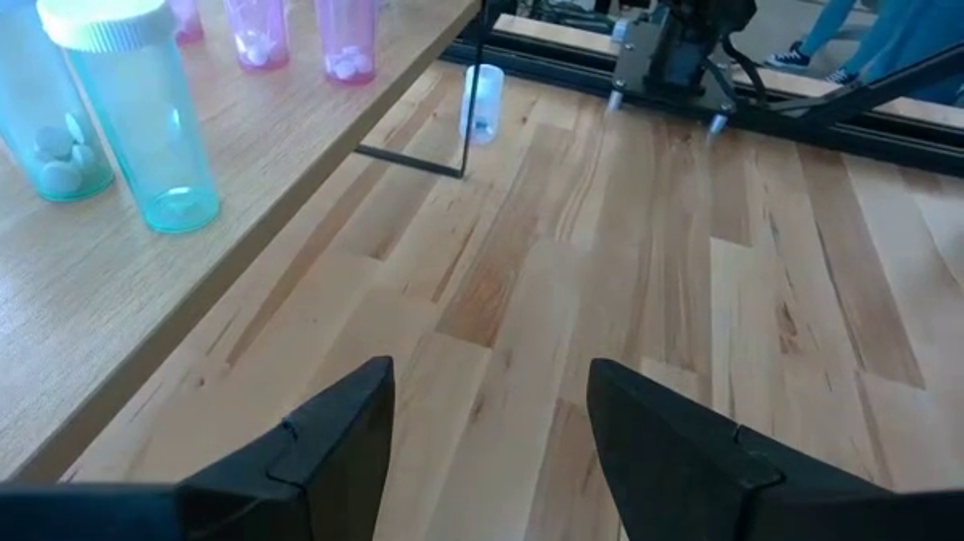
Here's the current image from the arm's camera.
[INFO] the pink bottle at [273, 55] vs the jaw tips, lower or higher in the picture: higher
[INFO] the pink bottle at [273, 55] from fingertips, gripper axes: 91 mm to the left, 76 mm up, 157 mm forward
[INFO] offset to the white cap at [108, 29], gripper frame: 87 mm to the left, 71 mm up, 31 mm forward
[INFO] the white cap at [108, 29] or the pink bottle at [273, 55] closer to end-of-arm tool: white cap
